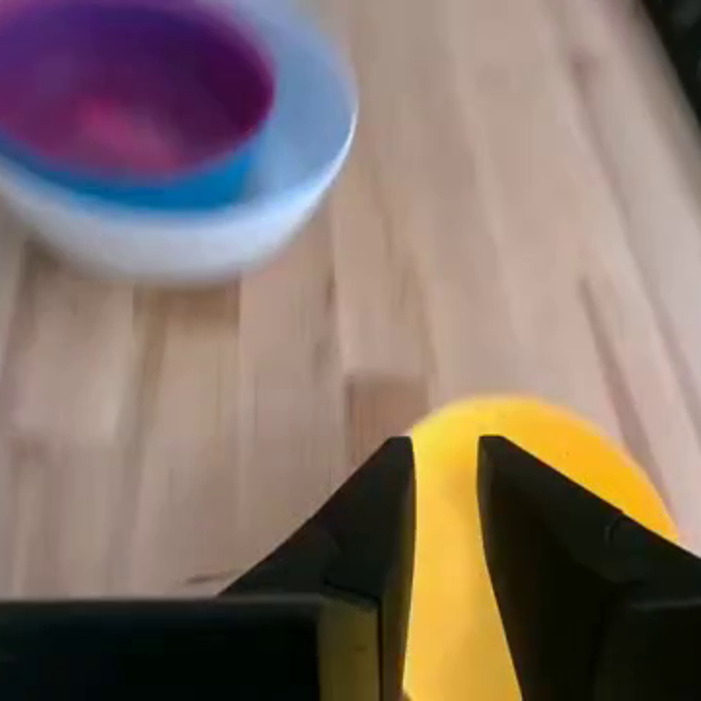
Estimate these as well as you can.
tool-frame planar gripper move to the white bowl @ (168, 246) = Left by 0.092 m / up by 0.011 m.
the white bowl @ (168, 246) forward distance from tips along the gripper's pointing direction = 0.137 m.
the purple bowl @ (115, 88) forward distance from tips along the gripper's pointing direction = 0.225 m.
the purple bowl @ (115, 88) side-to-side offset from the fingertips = Left by 0.139 m.
